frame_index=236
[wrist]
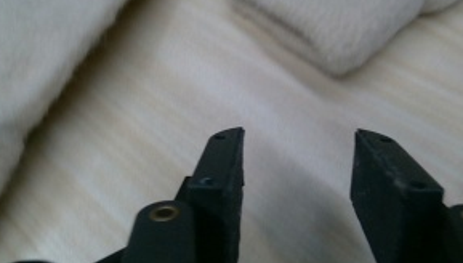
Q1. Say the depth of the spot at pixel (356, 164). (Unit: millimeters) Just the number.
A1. 92

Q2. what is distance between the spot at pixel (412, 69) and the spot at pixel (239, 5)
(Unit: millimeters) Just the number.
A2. 81

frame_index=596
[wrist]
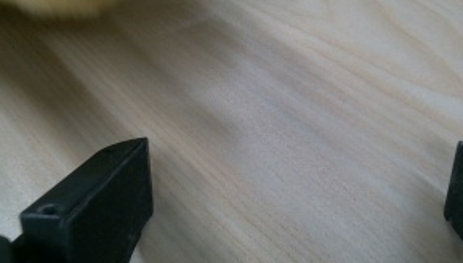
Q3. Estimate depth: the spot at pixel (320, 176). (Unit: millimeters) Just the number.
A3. 103

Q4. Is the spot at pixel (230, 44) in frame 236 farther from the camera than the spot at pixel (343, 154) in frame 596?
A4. yes

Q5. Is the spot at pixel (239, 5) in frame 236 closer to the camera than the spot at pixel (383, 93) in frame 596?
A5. no

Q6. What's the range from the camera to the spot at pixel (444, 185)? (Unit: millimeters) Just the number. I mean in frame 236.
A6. 117

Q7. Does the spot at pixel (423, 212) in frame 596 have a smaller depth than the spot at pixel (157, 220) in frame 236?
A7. no

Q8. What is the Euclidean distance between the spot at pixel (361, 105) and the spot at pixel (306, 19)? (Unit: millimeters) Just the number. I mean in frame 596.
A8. 42

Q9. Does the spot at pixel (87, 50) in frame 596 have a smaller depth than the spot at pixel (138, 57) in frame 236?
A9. yes

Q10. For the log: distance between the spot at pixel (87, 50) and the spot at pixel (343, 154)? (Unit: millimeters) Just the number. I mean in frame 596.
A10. 100

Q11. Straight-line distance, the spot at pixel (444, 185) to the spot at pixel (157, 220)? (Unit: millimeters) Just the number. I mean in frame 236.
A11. 102

